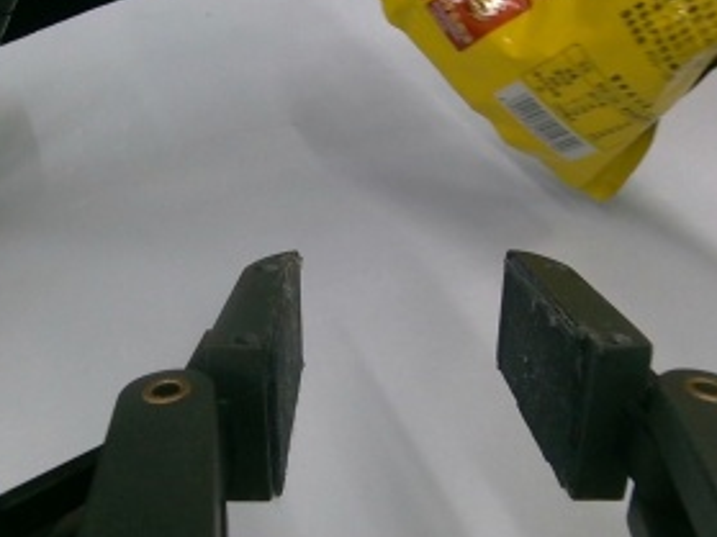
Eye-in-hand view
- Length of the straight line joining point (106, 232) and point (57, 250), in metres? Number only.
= 0.022
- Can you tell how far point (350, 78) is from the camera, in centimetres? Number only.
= 27.9
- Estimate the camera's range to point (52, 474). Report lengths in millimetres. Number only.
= 66
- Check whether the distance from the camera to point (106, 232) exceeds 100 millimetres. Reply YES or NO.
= YES
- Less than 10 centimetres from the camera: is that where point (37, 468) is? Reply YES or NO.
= NO
